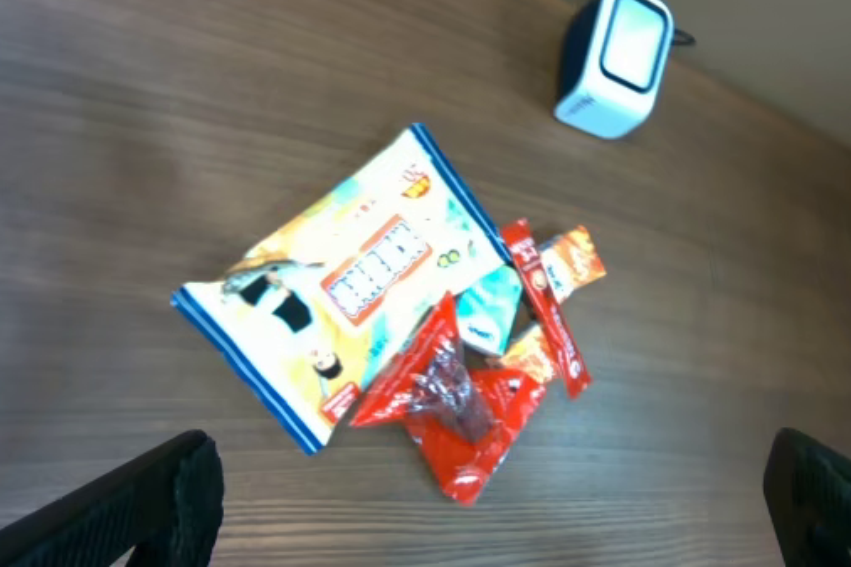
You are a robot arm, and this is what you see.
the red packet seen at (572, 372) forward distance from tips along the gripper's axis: 0.308m
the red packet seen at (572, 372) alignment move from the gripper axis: 0.067m right, then 0.214m down
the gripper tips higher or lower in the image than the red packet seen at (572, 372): lower
